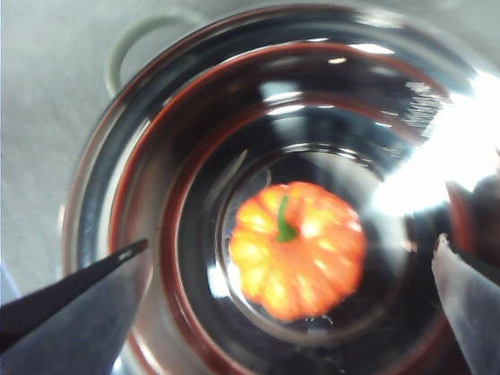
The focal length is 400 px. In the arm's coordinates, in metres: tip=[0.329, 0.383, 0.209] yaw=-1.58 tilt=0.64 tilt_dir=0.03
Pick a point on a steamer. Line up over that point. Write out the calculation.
Steamer: pixel (202, 147)
Going straight down, the gripper lands at: (297, 264)
Error right in the picture ≈ -0.060 m
Error up in the picture ≈ 0.072 m
Picture right, in the arm's axes = (cos(yaw), sin(yaw)) = (cos(-1.58), sin(-1.58)) = (-0.009, -1.000)
Picture up, in the arm's axes = (-sin(yaw), cos(yaw)) = (1.000, -0.009)
Move = error right · picture right + error up · picture up = -0.060 · (-0.009, -1.000) + 0.072 · (1.000, -0.009) = (0.073, 0.059) m
Target = tip + move = (0.329, 0.383) + (0.073, 0.059) = (0.402, 0.442) m
Distance to move = √(0.073² + 0.059²) = 0.094 m
Lined up already (within 0.02 m)? 0.094 ≥ 0.02, so no
